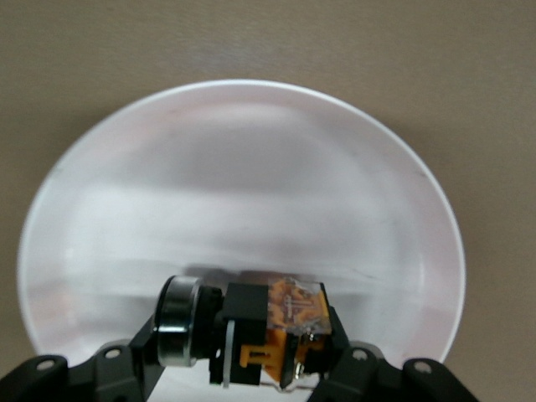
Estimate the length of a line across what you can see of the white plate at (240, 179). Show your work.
True size: about 17.3 cm
Edges: (27, 221), (456, 223)
Apparent size = sqrt((456 - 27)^2 + (223 - 221)^2) = 429 px
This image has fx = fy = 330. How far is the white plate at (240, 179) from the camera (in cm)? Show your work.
Depth = focal length * true size / apparent size = 330 * 17.3 / 429 = 13.3 cm
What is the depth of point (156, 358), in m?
0.127
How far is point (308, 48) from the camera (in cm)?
12.5
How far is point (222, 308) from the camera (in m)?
0.119
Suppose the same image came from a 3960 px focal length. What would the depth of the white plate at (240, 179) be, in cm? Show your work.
Depth = focal length * true size / apparent size = 3960 * 17.3 / 429 = 159.7 cm
